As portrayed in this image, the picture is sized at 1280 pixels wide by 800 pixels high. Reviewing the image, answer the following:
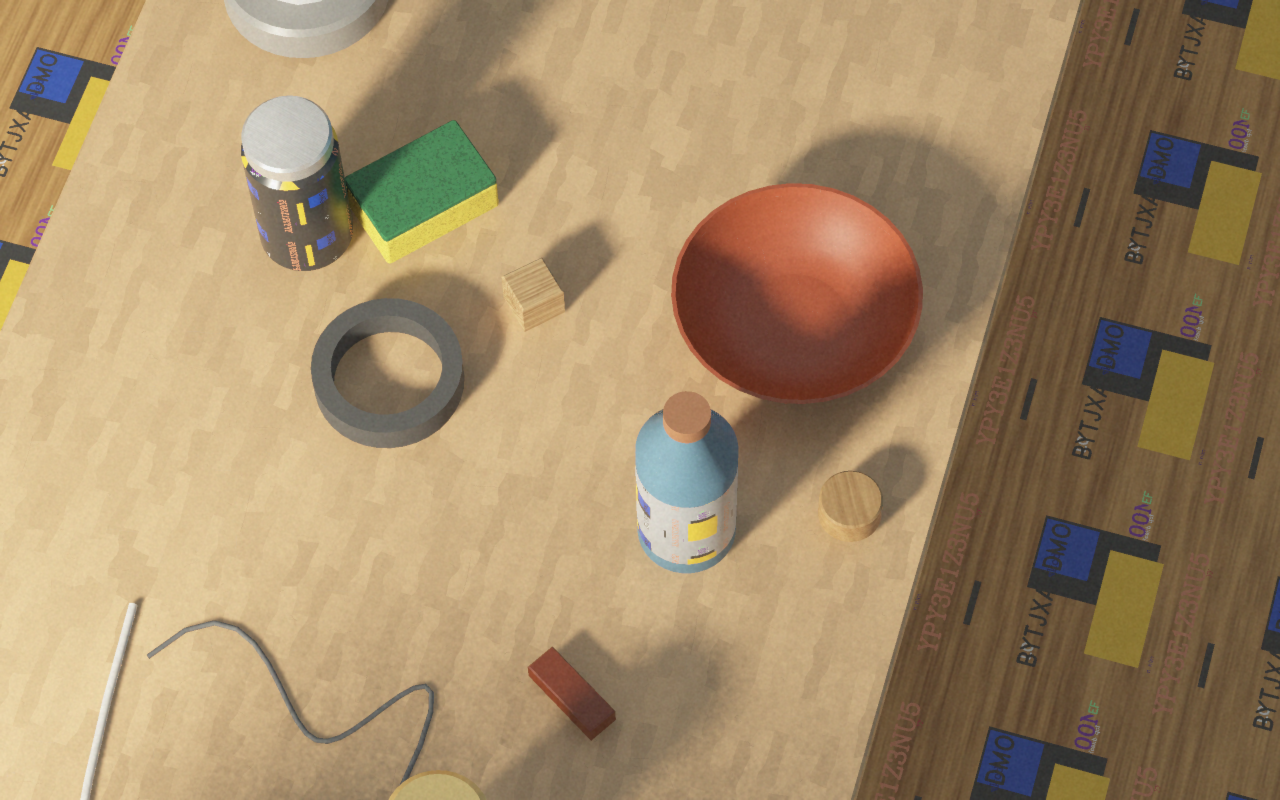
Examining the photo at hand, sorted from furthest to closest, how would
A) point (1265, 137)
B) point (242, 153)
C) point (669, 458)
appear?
point (1265, 137) > point (242, 153) > point (669, 458)

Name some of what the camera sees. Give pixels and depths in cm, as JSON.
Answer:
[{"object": "sponge", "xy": [422, 191], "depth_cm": 228.9}]

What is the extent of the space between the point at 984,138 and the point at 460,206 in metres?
0.377

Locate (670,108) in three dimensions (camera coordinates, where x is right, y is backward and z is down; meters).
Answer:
(0.022, -2.361, -0.209)

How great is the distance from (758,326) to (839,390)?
0.085 metres

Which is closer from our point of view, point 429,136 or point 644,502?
point 644,502

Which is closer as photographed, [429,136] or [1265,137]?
[429,136]

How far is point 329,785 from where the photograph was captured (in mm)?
2131

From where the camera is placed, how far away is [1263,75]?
10.123 feet

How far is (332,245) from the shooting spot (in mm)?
2281

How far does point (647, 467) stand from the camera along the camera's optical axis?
6.863ft

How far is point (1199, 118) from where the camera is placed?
306.5 centimetres

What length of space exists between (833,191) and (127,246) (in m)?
0.496

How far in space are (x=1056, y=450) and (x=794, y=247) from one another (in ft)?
2.244

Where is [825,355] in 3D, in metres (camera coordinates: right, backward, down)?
(0.127, -2.265, -0.031)

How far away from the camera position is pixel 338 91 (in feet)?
7.779

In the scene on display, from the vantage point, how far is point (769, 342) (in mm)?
2270

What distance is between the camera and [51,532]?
221.5cm
